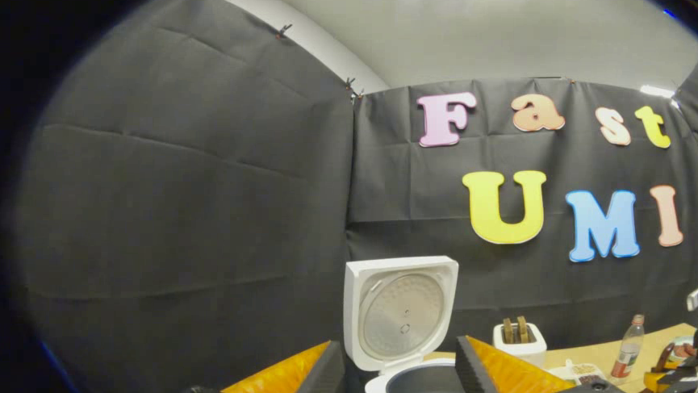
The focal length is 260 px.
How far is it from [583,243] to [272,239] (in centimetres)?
116.2

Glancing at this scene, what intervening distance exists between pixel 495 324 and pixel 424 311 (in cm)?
53.4

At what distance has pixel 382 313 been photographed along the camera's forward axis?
1.390ft

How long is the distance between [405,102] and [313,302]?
3.929 ft

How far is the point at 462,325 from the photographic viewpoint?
795 millimetres

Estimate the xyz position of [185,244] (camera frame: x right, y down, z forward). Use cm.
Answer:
(-43.7, 12.0, 57.2)

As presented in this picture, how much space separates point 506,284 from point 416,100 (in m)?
1.102

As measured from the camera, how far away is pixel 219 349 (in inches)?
21.44

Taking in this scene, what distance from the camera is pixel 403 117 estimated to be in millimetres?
1266

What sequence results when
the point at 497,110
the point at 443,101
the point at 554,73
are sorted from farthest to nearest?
the point at 554,73
the point at 443,101
the point at 497,110

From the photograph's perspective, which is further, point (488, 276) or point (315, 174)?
point (315, 174)

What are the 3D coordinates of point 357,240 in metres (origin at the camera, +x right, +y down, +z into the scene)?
(0.033, 0.222, 1.123)

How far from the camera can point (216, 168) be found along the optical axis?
0.695 meters

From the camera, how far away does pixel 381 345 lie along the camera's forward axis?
1.391ft

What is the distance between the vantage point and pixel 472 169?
99.1cm

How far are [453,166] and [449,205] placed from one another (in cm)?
20.2

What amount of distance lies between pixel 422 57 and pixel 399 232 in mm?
2560

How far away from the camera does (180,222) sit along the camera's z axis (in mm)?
570

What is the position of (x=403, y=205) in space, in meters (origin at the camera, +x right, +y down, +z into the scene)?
(0.230, 0.042, 1.085)

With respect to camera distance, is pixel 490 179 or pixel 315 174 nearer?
pixel 490 179

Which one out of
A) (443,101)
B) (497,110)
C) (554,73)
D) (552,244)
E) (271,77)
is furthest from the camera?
(554,73)

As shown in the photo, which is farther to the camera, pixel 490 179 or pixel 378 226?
pixel 378 226

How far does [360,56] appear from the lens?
2.702m
